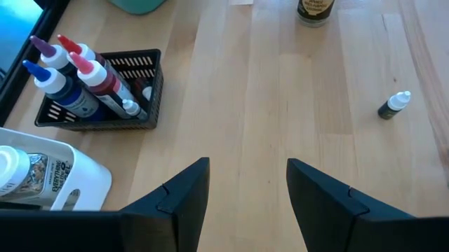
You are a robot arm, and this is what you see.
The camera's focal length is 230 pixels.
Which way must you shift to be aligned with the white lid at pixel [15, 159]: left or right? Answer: left
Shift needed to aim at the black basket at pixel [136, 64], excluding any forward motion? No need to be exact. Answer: left 143 millimeters, up 31 millimeters
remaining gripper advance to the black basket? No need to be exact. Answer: around 247 millimeters
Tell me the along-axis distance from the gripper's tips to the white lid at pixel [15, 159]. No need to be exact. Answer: around 77 millimeters
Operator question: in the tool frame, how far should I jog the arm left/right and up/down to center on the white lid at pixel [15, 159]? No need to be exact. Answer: left 195 millimeters, down 37 millimeters
